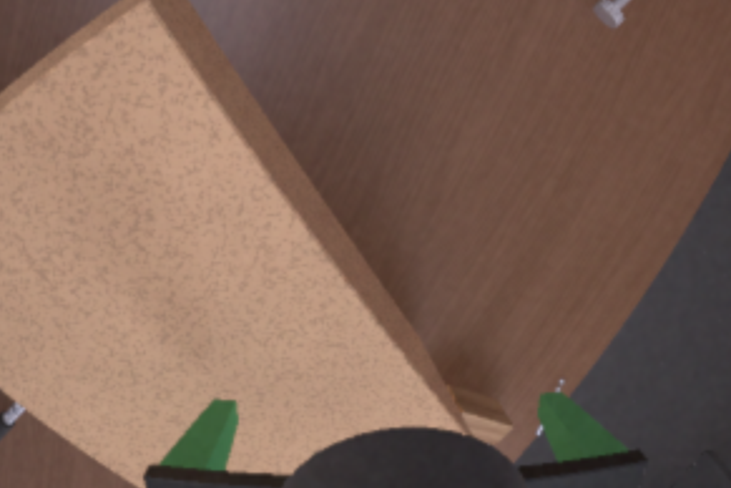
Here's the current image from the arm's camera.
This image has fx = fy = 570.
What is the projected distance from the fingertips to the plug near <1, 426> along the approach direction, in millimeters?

69 millimeters from the fingertips.

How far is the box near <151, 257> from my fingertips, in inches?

The fingertips are 3.2 inches from the box near <151, 257>.

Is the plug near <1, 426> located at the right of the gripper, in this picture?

No

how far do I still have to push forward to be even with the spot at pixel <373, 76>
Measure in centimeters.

8.2 centimeters from the fingertips.

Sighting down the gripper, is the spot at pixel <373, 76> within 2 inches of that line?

No

